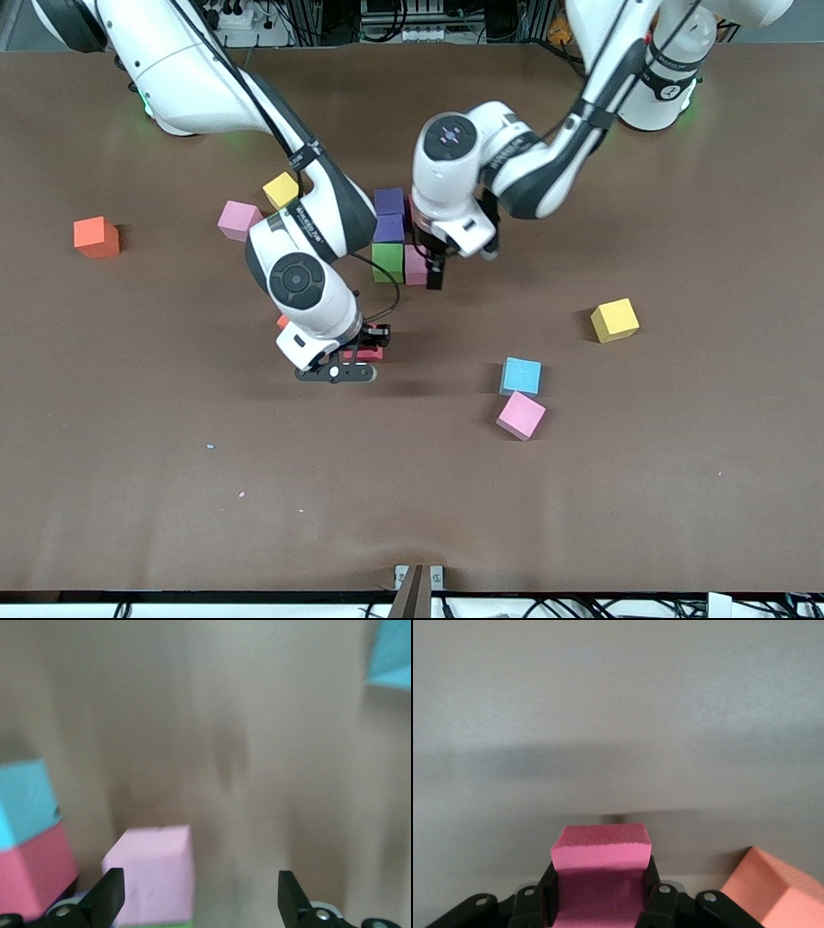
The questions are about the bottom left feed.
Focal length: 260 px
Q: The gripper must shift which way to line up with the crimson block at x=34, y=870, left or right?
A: Left
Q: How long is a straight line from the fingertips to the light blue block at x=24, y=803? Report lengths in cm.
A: Roughly 15.8 cm
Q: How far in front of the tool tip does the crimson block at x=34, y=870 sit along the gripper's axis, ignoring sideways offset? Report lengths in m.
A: Roughly 0.042 m
